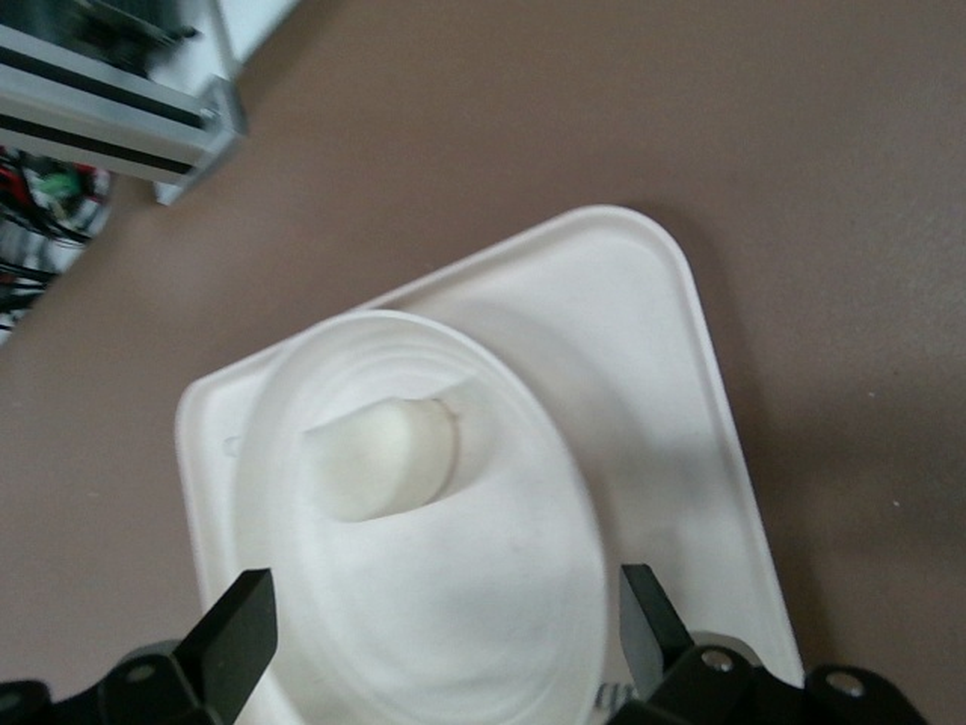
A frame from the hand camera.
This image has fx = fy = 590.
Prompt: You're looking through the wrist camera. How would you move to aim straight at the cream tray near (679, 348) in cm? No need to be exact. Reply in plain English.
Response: The end effector points straight at the cream tray near (679, 348) after shifting 8 cm to the right and 6 cm up.

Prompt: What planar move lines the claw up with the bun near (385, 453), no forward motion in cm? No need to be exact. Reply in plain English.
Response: To point right at the bun near (385, 453), I need to shift 3 cm to the left and 1 cm up.

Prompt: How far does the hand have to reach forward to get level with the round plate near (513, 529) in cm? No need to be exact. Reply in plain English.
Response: Projected onto the approach axis, the distance from the fingertips to the round plate near (513, 529) comes to 7 cm.

